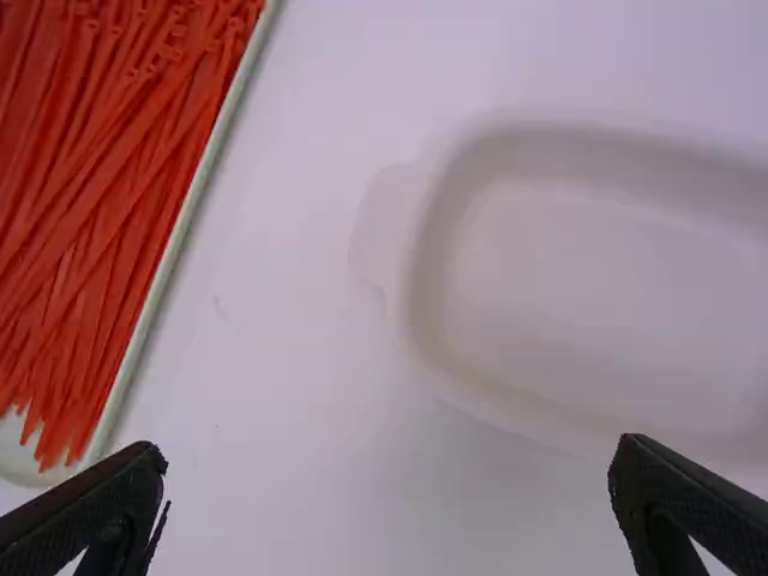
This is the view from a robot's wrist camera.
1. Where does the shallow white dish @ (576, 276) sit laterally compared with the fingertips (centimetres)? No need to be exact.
9 cm right
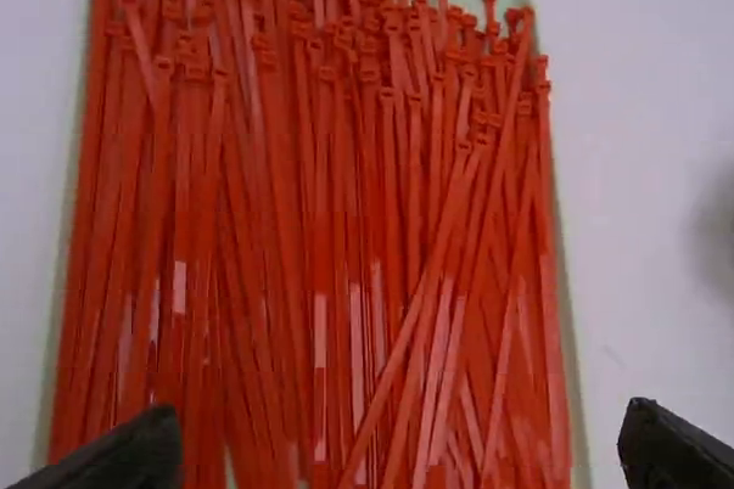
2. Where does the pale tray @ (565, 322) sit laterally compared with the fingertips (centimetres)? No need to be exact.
10 cm right
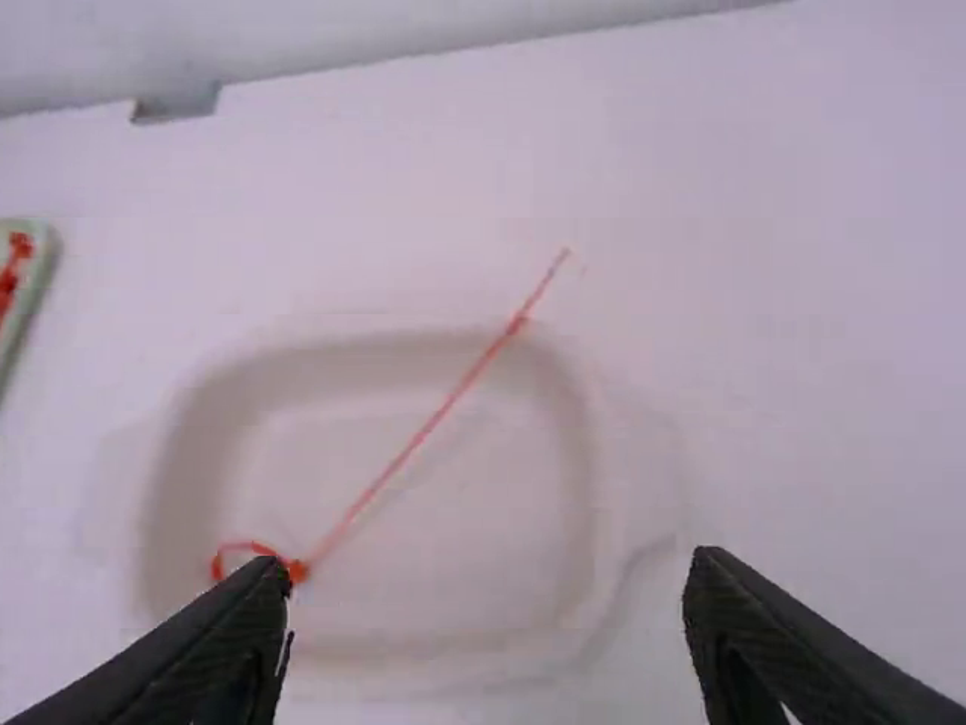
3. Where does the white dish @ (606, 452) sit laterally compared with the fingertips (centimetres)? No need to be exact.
5 cm right
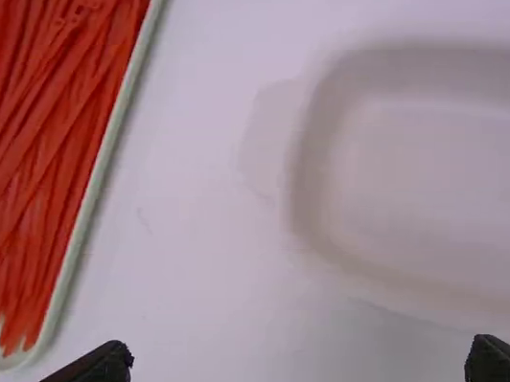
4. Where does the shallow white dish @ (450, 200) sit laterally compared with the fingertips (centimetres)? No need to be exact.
9 cm right
